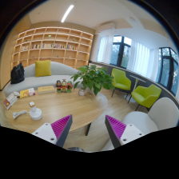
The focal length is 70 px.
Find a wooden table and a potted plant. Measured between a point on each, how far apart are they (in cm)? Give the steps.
Wooden table: at (64, 108), depth ≈ 51.6 cm
Potted plant: at (93, 78), depth ≈ 67.9 cm
Gap across the image ≈ 34.6 cm
Depth gap = 67.9 − 51.6 = 16.3 cm
Straight-line distance = √(gap across the image² + depth gap²) = √(34.6² + 16.3²) = 38.2 cm
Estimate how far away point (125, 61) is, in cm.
262.2
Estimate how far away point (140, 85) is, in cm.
223.6
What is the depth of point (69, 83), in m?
0.76
